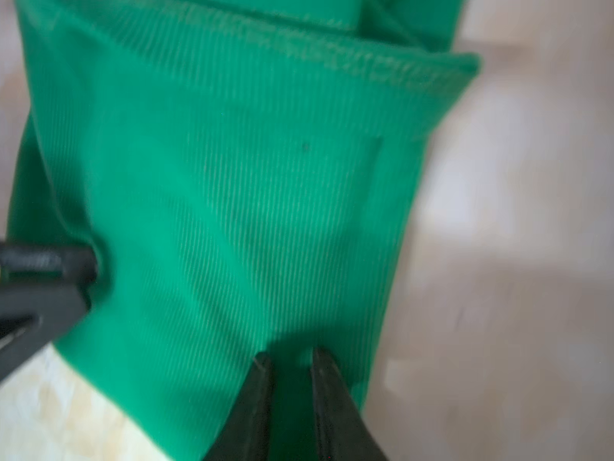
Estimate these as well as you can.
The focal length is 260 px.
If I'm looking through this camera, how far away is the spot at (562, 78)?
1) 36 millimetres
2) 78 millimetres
2
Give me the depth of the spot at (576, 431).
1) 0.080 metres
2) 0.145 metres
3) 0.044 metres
1
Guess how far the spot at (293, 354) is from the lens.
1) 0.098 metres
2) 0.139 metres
1
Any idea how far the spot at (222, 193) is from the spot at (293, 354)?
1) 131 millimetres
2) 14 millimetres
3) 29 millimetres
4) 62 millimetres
4
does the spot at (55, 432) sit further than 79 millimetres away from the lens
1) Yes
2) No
1
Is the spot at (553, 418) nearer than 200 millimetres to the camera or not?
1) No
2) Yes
2
